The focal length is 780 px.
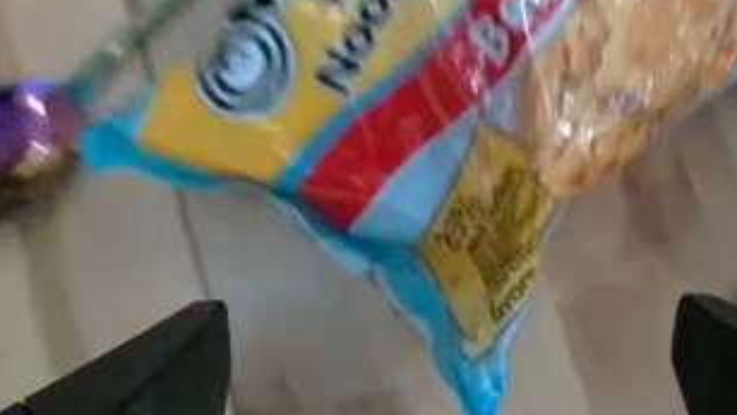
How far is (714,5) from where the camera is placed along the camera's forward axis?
16.4cm

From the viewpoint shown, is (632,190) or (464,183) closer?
(464,183)

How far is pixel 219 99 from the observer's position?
0.169m

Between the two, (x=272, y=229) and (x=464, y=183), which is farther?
(x=272, y=229)

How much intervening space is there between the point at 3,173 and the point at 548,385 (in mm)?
147

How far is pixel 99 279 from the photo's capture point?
0.210 meters

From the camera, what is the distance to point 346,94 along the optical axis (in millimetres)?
164

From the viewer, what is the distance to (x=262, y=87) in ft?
0.547

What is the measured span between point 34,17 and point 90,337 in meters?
0.089

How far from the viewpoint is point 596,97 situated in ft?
0.501

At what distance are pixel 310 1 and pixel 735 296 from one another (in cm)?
13.0

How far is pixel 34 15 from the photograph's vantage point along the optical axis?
219 millimetres

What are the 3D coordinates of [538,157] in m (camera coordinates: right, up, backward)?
(0.033, 0.010, -0.151)

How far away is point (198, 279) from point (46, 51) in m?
0.076

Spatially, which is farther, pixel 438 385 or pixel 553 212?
pixel 438 385

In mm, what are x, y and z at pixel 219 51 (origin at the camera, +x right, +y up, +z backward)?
(-32, 33, -169)

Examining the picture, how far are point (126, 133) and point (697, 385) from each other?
12.6 cm

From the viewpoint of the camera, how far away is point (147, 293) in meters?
0.209

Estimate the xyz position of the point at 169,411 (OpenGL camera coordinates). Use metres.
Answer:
(-0.022, -0.022, -0.087)

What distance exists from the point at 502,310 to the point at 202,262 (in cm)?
8.8

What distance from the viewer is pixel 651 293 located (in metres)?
0.199
